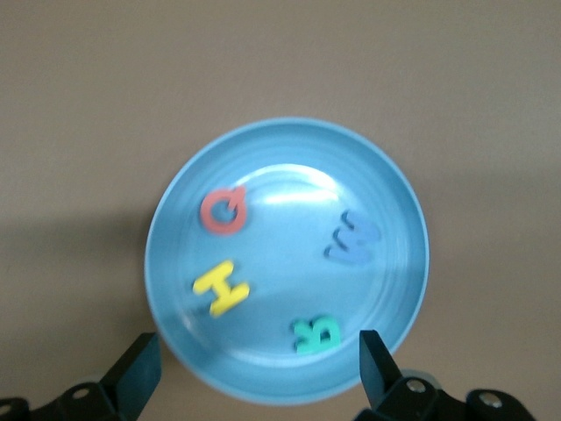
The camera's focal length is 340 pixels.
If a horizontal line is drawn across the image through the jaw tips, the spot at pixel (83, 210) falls above it.
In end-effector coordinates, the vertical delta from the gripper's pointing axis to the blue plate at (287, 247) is 23 mm up.
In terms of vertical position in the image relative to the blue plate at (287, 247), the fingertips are further down.
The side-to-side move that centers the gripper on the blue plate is 15 mm right.
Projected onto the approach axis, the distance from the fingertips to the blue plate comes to 90 mm.
